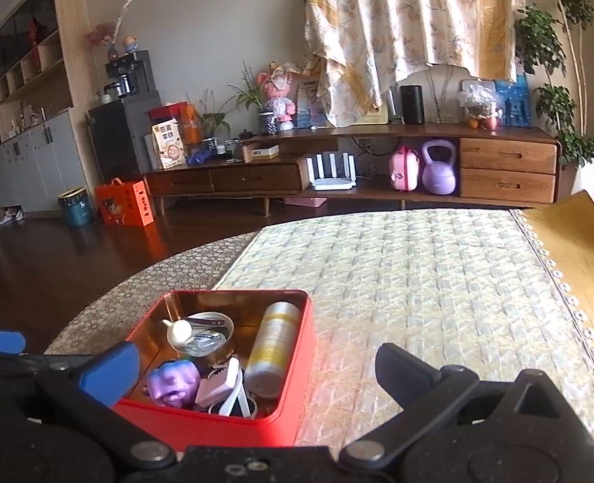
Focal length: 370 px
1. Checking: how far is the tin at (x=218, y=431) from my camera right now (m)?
Approximately 0.250 metres.
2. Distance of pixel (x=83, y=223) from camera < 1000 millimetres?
No.
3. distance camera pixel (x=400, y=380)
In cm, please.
Around 10.2 centimetres.
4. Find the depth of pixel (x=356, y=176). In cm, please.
Depth: 209.3 centimetres.
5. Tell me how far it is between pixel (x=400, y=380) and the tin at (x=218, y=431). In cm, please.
20.2 centimetres or so.
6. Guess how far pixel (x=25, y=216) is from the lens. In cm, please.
330.5 centimetres from the camera.
